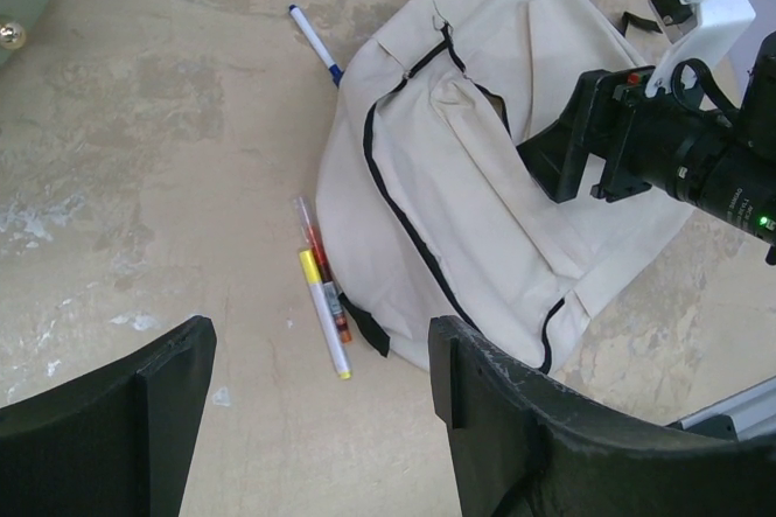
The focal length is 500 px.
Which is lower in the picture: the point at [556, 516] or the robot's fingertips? The point at [556, 516] is lower in the picture.
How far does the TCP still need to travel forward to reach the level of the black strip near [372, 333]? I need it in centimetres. Roughly 16.4 cm.
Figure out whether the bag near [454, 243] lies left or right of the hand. Hmm, right.
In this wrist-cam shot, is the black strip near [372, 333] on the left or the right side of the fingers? Right, no doubt.
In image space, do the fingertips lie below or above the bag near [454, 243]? The fingertips appear below the bag near [454, 243] in the frame.
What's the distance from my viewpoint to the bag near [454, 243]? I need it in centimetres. About 46.4 cm.
